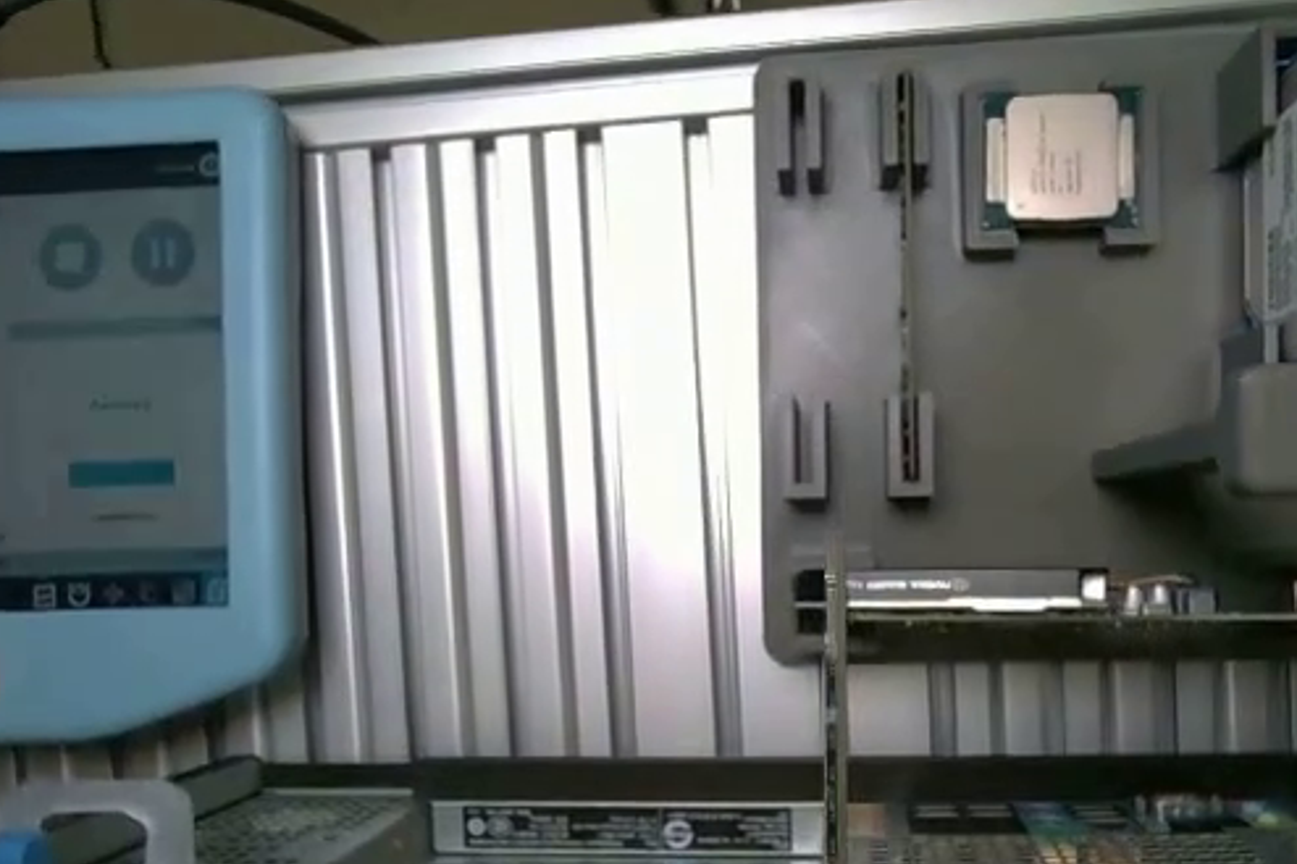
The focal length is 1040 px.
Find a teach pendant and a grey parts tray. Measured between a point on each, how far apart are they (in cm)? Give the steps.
Teach pendant: pixel (80, 403), depth ~ 36.7 cm
Grey parts tray: pixel (1025, 376), depth ~ 36.7 cm
Offset in the image plane ~ 33.8 cm
Depth offset = 36.7 - 36.7 = 0.0 cm
Total distance = sqrt(offset in the image plane**2 + depth offset**2) = sqrt(33.8**2 + 0.0**2) = 33.8 cm
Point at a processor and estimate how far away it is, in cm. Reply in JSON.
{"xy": [1056, 164], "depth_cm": 35.1}
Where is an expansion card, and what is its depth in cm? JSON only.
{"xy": [1077, 600], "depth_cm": 28.9}
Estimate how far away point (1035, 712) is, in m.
0.370
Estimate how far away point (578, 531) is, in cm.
38.4
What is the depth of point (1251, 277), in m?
0.352
